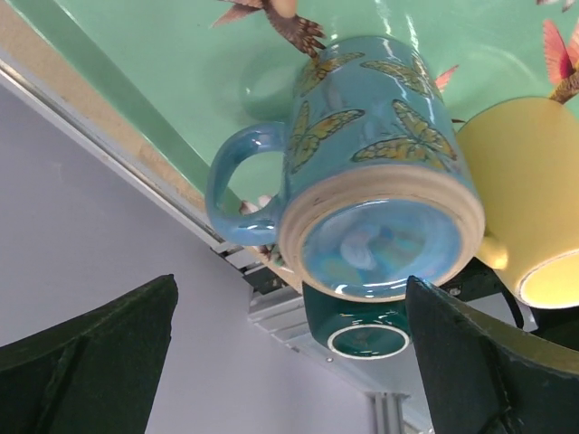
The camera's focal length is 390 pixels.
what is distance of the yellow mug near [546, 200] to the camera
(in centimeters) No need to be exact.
18 centimeters.

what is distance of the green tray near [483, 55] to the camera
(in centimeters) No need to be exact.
21 centimeters.

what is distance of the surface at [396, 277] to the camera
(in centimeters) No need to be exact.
17 centimeters.

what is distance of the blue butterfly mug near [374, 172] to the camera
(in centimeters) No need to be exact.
13 centimeters.

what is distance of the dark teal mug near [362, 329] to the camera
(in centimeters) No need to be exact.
21 centimeters.

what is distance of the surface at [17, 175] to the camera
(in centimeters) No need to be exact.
28 centimeters.

